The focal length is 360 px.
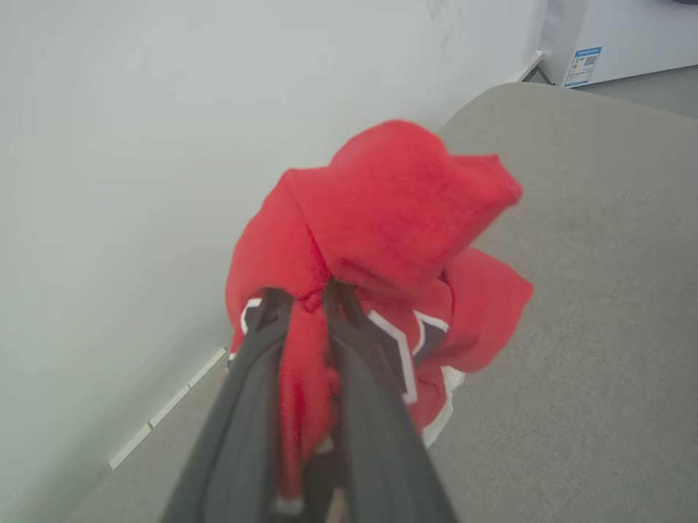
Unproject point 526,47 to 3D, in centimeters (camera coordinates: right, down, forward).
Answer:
(44.5, -54.0, 88.8)

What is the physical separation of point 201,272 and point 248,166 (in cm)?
17.4

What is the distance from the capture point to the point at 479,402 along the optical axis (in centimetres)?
34.5

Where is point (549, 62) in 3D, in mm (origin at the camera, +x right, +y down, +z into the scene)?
(575, -573, 1019)

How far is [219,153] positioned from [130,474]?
382 mm

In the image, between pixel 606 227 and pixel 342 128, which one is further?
pixel 342 128

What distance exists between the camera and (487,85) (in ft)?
2.787

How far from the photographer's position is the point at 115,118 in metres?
0.339

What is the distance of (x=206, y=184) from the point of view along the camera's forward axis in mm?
454

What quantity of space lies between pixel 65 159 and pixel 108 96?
0.251 feet

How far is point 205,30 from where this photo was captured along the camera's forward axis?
358 mm

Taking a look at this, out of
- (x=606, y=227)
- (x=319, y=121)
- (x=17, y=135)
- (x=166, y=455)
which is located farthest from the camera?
(x=319, y=121)

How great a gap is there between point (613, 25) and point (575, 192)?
2.432 feet

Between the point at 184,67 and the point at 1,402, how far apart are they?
46.0cm

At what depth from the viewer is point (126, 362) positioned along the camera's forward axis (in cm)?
50.6

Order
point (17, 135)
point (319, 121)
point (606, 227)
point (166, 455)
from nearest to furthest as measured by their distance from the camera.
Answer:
point (17, 135), point (166, 455), point (606, 227), point (319, 121)

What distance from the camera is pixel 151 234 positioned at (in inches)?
17.04

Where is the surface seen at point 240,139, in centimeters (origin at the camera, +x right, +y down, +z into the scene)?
(-14.5, -16.2, 45.7)

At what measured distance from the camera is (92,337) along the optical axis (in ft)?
1.461

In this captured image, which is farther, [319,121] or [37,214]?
[319,121]

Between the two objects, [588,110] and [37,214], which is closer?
[37,214]

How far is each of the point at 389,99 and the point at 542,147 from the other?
0.874 ft

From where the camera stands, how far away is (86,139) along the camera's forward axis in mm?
330
